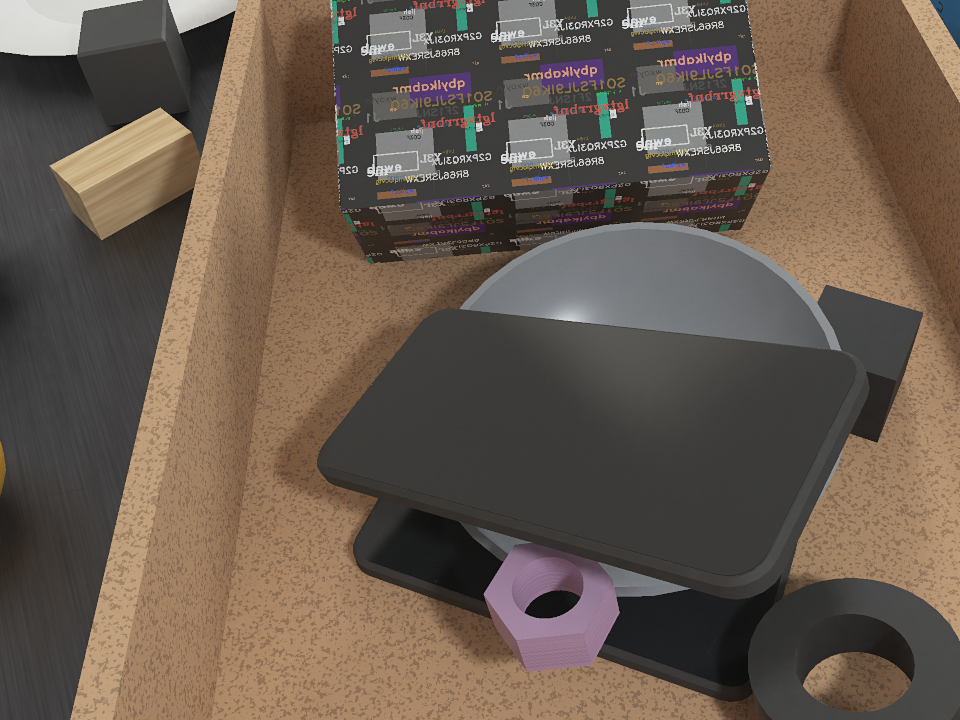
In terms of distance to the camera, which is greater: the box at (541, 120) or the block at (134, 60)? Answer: The block.
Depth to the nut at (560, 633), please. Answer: 28.7 centimeters.
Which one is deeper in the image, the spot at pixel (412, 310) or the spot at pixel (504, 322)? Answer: The spot at pixel (412, 310).
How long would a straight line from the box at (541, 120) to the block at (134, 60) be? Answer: 24.7 centimeters.
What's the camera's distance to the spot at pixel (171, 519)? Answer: 31.7 centimeters.
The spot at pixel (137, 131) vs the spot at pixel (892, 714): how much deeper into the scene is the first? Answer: 23.1 centimeters.
